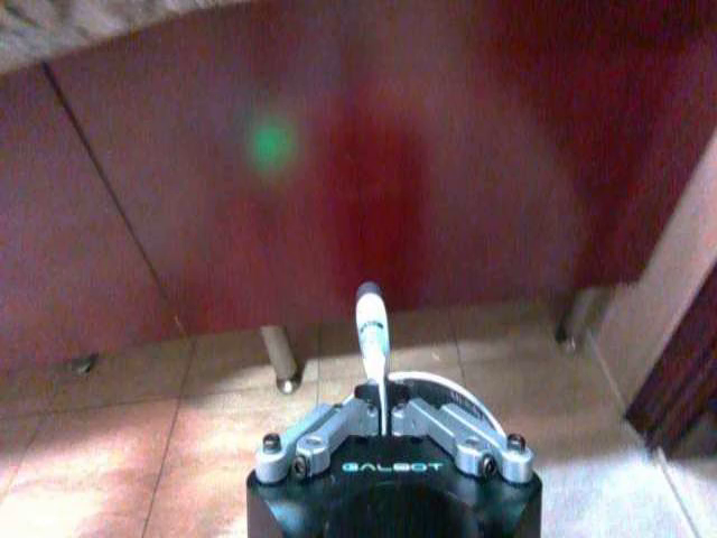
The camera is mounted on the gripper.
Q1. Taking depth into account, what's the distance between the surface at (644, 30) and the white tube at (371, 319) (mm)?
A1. ~381 millimeters

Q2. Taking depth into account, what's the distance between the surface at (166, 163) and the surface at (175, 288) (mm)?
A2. ~166 millimeters

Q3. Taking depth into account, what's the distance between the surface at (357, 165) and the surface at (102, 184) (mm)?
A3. ~313 millimeters

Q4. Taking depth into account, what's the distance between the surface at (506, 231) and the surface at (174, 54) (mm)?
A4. ~437 millimeters

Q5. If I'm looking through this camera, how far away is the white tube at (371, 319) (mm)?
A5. ~244 millimeters

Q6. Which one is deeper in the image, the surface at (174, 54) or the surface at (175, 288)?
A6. the surface at (175, 288)

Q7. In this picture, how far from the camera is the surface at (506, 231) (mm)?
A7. ~512 millimeters

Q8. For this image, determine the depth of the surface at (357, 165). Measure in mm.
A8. ~445 millimeters

